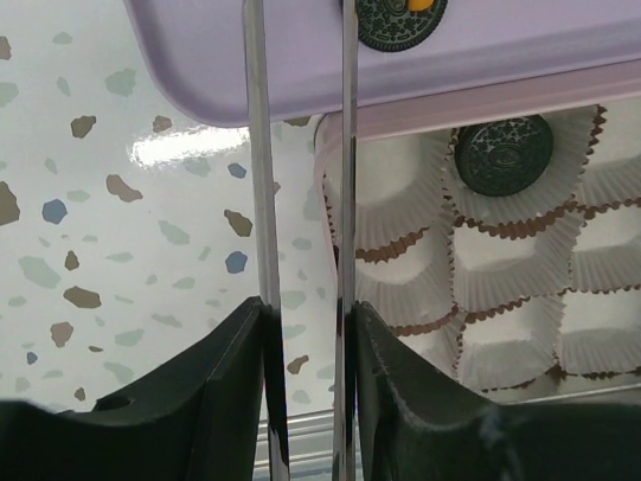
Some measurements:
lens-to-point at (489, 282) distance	23.9 cm.
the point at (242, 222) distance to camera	25.5 cm.
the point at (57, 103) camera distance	22.1 cm.
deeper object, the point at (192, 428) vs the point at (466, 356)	The point at (466, 356).
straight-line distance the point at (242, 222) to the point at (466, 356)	16.0 cm.
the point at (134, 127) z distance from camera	22.7 cm.
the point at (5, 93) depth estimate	21.8 cm.
